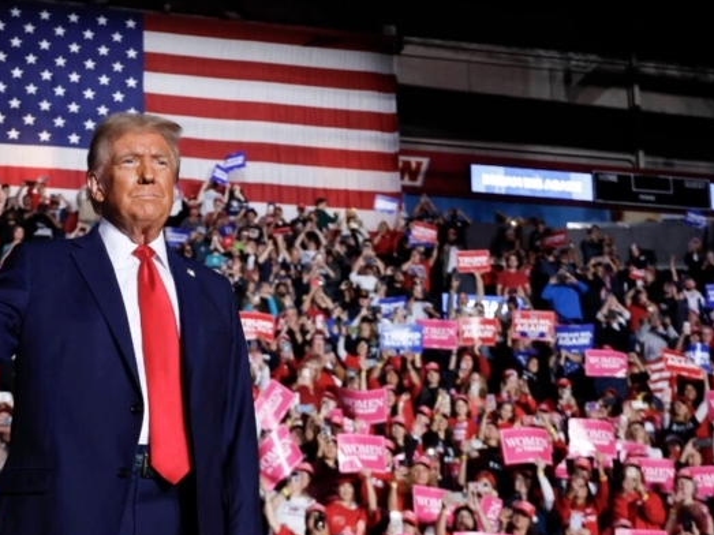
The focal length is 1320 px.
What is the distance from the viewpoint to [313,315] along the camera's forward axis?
34.7 ft

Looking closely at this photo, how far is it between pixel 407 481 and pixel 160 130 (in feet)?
20.3

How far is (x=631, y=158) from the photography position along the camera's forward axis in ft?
65.5

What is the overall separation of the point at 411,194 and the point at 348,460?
31.7 ft

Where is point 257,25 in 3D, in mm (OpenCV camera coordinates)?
(-1224, -2976, 16186)

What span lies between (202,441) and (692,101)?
19.4 metres

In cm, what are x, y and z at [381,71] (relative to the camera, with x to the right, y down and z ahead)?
(31, -248, 1675)

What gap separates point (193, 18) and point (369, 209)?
3148 millimetres

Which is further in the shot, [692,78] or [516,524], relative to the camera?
[692,78]

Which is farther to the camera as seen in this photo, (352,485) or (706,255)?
(706,255)

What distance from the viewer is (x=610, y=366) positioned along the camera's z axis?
35.7 ft

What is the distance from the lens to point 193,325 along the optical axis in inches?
87.2

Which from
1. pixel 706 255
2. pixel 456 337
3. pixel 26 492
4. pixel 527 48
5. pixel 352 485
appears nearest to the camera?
pixel 26 492

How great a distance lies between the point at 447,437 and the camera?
29.9 feet

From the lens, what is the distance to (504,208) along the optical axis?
17897 millimetres

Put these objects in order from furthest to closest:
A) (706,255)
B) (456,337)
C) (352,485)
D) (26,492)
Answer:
(706,255)
(456,337)
(352,485)
(26,492)

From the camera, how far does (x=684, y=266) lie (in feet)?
50.6

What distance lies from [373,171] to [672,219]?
4779 mm

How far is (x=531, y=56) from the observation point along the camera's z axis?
64.2 feet

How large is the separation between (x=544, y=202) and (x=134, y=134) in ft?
50.7

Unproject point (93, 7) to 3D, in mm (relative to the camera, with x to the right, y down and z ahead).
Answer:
(-3109, -3069, 15491)

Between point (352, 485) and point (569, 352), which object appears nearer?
point (352, 485)

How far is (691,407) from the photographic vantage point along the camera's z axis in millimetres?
10592
